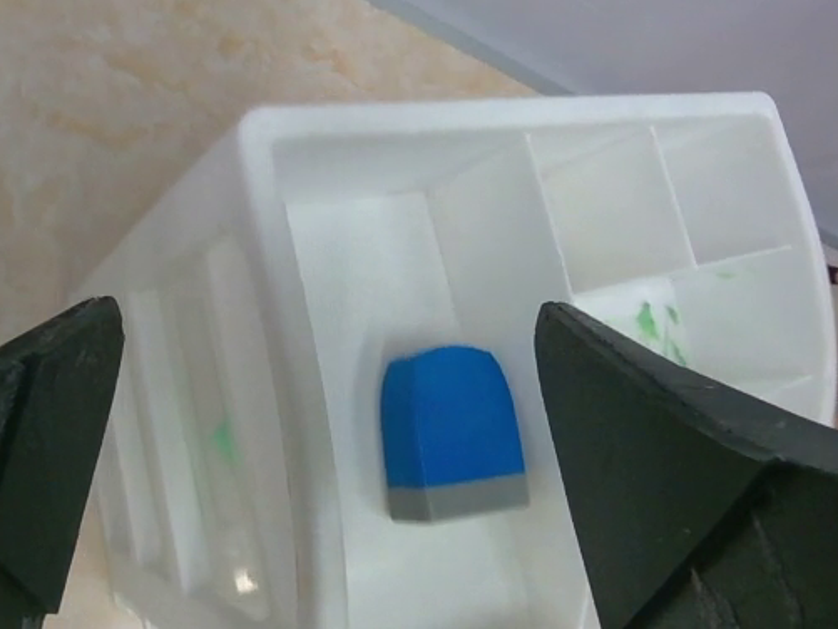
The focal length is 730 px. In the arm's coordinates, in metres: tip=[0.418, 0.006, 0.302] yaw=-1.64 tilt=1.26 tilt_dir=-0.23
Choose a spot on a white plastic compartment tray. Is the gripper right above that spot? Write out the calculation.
White plastic compartment tray: at (372, 231)
Going straight down, the gripper lands at: (282, 339)
Error right in the image ~ 0.056 m
Error up in the image ~ 0.052 m
Image right, in the arm's axes = (cos(yaw), sin(yaw)) = (cos(-1.64), sin(-1.64)) = (-0.069, -0.998)
Image up, in the arm's axes = (-sin(yaw), cos(yaw)) = (0.998, -0.069)
Move = error right * image right + error up * image up = 0.056 * (-0.069, -0.998) + 0.052 * (0.998, -0.069) = (0.048, -0.059) m
Target = tip + move = (0.418, 0.006) + (0.048, -0.059) = (0.466, -0.053) m
Length of the move = sqrt(0.048**2 + (-0.059)**2) = 0.076 m
Lined up (within 0.02 m)? 0.076 >= 0.02, so no
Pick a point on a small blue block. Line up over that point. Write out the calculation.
Small blue block: at (455, 469)
Going straight down, the gripper lands at: (282, 339)
Error right in the image ~ 0.076 m
Error up in the image ~ -0.027 m
Image right, in the arm's axes = (cos(yaw), sin(yaw)) = (cos(-1.64), sin(-1.64)) = (-0.069, -0.998)
Image up, in the arm's axes = (-sin(yaw), cos(yaw)) = (0.998, -0.069)
Move = error right * image right + error up * image up = 0.076 * (-0.069, -0.998) + (-0.027) * (0.998, -0.069) = (-0.032, -0.074) m
Target = tip + move = (0.418, 0.006) + (-0.032, -0.074) = (0.386, -0.068) m
Length of the move = sqrt((-0.032)**2 + (-0.074)**2) = 0.081 m
Lined up to begin with (within 0.02 m)? 0.081 >= 0.02, so no
